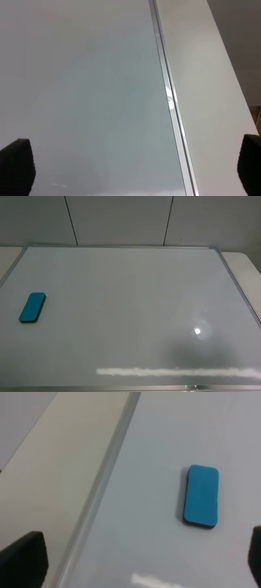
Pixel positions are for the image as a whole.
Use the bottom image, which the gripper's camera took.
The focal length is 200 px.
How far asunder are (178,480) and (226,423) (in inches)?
6.63

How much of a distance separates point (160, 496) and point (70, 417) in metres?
0.237

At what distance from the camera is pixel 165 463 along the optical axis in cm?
36.6

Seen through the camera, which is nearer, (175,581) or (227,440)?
(175,581)

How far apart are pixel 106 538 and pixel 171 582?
11.0cm

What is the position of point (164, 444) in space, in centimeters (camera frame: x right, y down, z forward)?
(6.6, -7.0, 38.4)

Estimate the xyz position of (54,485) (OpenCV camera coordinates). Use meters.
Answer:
(-0.127, 0.007, 0.341)

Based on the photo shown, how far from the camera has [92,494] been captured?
0.337 metres

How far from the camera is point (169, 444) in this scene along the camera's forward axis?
38.4cm

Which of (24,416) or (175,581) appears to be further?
(24,416)

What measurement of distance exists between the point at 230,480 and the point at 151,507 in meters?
0.148

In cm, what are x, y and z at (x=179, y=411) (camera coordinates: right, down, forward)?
(10.2, -14.3, 41.9)

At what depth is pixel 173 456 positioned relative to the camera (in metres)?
0.373

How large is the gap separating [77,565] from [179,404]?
361 millimetres

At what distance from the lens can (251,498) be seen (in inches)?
13.36

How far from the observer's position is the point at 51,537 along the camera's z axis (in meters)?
0.297

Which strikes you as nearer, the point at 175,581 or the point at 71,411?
the point at 175,581

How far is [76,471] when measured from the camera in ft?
1.160

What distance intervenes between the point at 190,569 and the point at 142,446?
22.2 cm

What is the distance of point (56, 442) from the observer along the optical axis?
37.8 centimetres

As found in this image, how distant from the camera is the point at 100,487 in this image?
34.3 cm
